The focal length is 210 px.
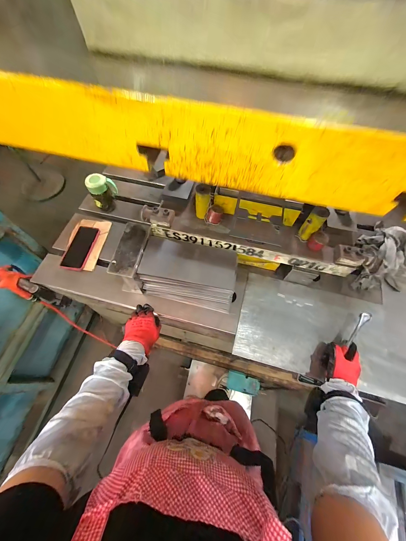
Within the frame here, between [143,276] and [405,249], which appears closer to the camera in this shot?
[143,276]

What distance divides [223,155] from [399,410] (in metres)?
1.84

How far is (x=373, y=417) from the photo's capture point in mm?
1454

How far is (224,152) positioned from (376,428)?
6.568ft

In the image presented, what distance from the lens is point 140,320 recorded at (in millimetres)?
547

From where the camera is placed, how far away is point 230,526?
0.20m

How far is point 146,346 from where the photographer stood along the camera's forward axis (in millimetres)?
507

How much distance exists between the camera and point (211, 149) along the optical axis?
237mm

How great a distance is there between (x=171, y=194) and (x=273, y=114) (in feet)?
1.63

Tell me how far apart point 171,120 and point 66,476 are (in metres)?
0.44

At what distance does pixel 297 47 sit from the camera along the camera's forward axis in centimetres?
20.3

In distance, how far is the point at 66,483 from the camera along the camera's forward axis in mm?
261

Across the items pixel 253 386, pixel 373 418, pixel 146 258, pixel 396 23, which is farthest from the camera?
pixel 373 418

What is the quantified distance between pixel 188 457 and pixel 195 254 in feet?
1.50

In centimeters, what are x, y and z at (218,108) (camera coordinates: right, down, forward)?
(1.5, -15.3, 20.1)

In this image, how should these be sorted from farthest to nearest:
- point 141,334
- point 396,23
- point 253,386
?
point 253,386 → point 141,334 → point 396,23

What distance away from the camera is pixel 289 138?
0.21 meters

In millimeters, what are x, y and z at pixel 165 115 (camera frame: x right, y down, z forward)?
(-38, -159, 217)

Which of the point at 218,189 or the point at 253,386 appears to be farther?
the point at 253,386

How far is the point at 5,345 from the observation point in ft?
3.14

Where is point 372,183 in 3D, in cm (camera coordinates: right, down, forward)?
(17.9, -9.2, 22.5)

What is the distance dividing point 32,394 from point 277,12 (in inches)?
64.52

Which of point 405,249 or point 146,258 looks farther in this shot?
point 405,249
